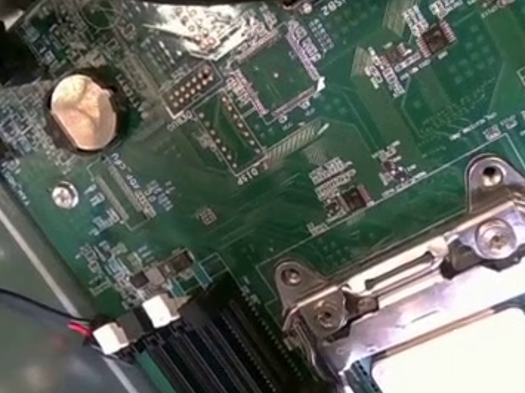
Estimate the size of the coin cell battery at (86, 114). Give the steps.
Real size ≈ 2.1 cm
Endpoints: (72, 73), (99, 149)
Apparent size = √((99 - 72)² + (149 - 73)²) = 81 px
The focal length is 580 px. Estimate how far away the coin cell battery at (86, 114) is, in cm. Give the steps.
Distance from the camera = focal length × real size / apparent size = 580 × 2.1 / 81 = 15.0 cm
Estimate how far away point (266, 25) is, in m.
0.135
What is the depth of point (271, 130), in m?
0.145
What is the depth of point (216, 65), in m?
0.143
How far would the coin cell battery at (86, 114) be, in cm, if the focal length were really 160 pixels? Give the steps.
Distance from the camera = focal length × real size / apparent size = 160 × 2.1 / 81 = 4.1 cm
